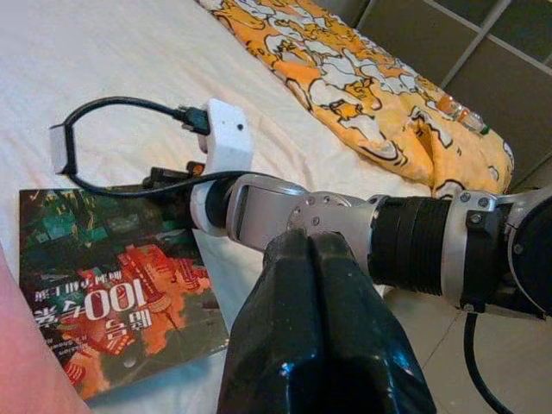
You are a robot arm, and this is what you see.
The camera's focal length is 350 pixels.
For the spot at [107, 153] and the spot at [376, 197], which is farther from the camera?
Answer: The spot at [107, 153]
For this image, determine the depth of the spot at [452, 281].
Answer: 0.19 m
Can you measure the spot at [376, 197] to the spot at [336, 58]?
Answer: 0.92 m
